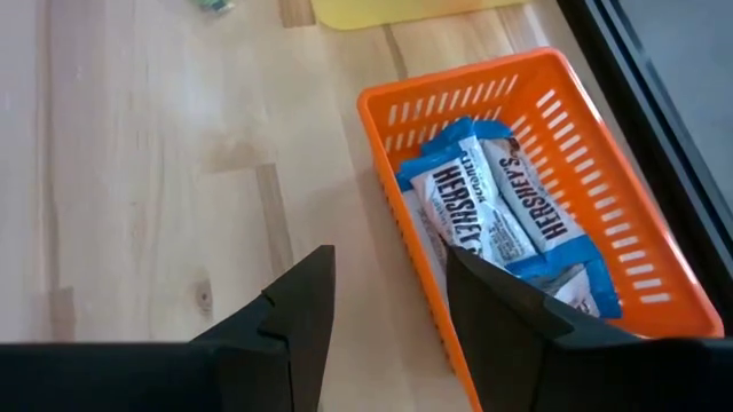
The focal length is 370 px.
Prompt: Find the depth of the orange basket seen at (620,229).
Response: Approx. 18.1 centimeters

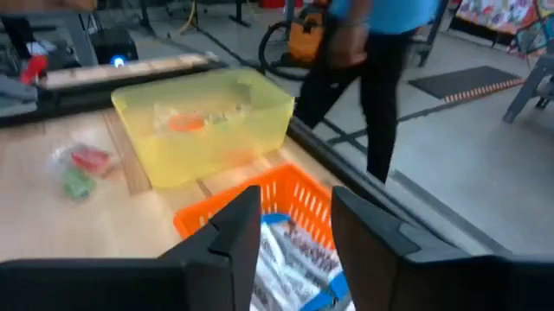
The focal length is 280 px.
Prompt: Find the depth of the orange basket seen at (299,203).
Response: Approx. 25.5 centimeters

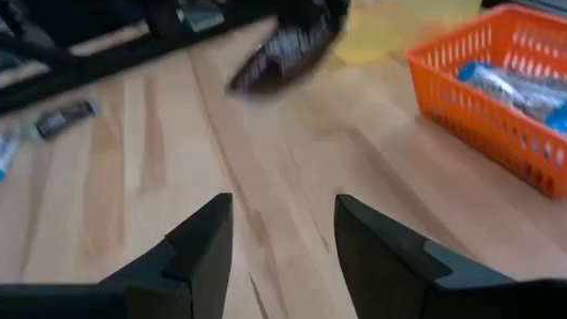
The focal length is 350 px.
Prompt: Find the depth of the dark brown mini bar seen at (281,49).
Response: Approx. 13.1 centimeters

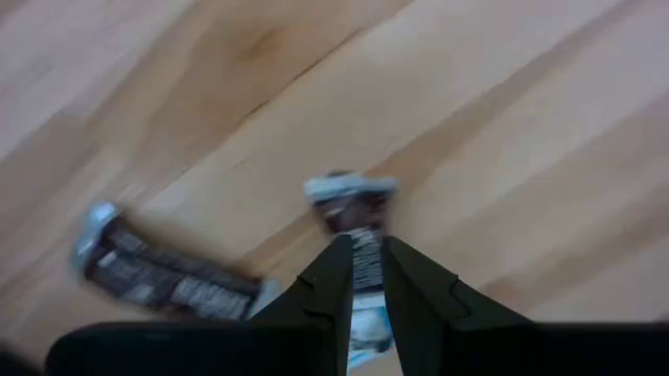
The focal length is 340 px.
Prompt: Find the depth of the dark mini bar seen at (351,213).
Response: Approx. 13.3 centimeters

